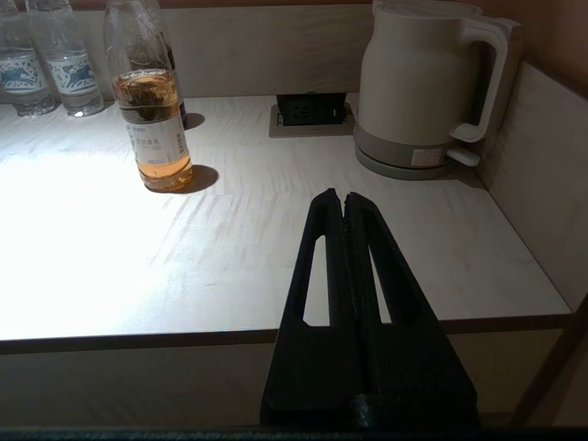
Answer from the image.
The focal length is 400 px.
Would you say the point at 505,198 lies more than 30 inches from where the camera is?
no

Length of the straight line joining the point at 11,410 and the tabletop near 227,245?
~9.7 inches

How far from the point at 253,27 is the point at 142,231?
~16.4 inches

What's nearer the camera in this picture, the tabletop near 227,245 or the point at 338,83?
the tabletop near 227,245

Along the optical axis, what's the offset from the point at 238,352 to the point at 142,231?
~4.0 inches

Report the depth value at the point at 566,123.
~12.6 inches

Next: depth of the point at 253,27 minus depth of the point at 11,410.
~11.4 inches

